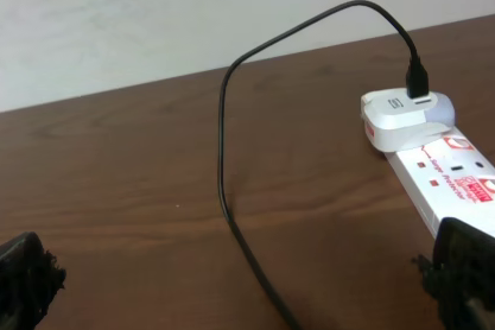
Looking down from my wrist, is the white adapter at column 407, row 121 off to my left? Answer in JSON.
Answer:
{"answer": false}
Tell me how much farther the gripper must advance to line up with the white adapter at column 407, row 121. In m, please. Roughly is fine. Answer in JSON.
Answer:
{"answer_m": 0.22}
